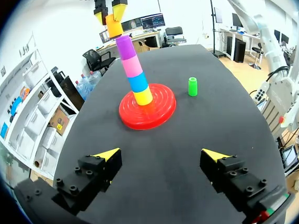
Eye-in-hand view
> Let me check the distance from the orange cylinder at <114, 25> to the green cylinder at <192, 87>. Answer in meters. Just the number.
0.252
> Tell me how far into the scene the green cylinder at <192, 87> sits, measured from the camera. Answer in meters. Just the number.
0.287
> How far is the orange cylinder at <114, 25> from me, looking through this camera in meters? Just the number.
0.164
